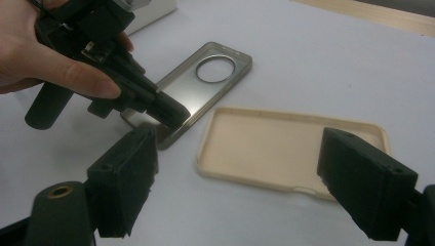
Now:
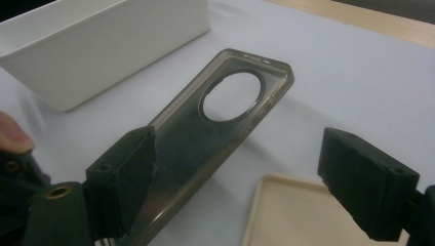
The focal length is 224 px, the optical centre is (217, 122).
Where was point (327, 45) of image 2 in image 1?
[275, 18]
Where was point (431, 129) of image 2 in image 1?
[344, 73]
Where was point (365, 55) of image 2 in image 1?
[304, 25]
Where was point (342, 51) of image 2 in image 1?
[286, 22]
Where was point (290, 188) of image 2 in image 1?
[237, 117]
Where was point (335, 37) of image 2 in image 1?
[282, 12]
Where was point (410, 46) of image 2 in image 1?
[338, 17]
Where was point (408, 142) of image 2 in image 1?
[327, 82]
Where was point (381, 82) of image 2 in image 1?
[313, 43]
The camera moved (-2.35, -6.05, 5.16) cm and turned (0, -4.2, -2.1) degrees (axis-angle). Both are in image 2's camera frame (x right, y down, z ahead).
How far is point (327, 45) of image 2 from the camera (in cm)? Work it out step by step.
Match in image 1: (275, 18)
Lens distortion: small
Corrected for the turn = (275, 18) rotated by (0, 4.2, 2.1) degrees = (297, 18)
Disparity in x = 297 − 327 = -30 px
Pixels from centre = 297 − 217 = 80 px
Depth = (focal length × move right − pixels from centre × move ahead) ÷ disparity = (224 × (-2.35) − 80 × 5.16) ÷ (-30) = (-526.4 − 412.8) ÷ (-30) = -939.2 ÷ (-30) = 31.3 cm
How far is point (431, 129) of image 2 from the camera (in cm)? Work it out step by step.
Match in image 1: (344, 73)
Lens distortion: small
Corrected for the turn = (344, 73) rotated by (0, 4.2, 2.1) degrees = (369, 76)
Disparity in x = 369 − 431 = -62 px
Pixels from centre = 369 − 217 = 152 px
Depth = (focal length × move right − pixels from centre × move ahead) ÷ disparity = (224 × (-2.35) − 152 × 5.16) ÷ (-62) = (-526.4 − 784.32) ÷ (-62) = -1310.72 ÷ (-62) = 21.1 cm
